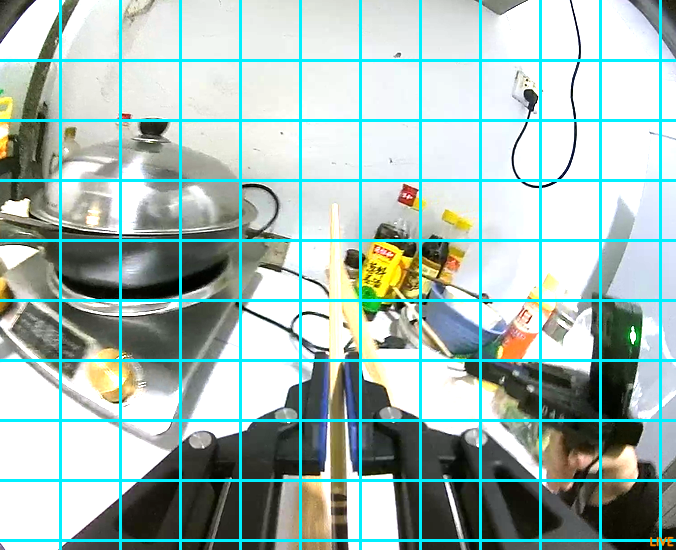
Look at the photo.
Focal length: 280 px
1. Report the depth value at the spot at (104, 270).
about 7.3in
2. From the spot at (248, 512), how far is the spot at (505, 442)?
about 17.4in
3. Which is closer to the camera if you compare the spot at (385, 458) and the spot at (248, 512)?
the spot at (248, 512)
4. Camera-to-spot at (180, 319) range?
about 9.7in
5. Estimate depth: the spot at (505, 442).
about 12.3in
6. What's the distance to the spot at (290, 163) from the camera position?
about 20.9in
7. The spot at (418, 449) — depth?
about 2.4in
